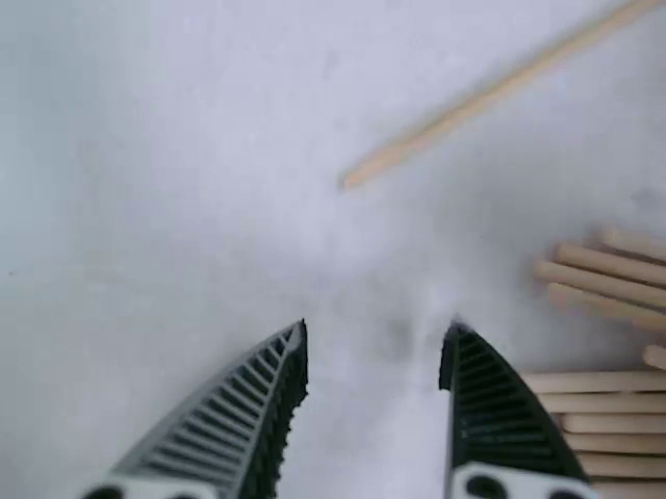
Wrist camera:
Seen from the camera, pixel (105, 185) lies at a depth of 15 cm.
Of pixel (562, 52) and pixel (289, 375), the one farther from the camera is pixel (562, 52).
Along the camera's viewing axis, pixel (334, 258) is 14 cm out.
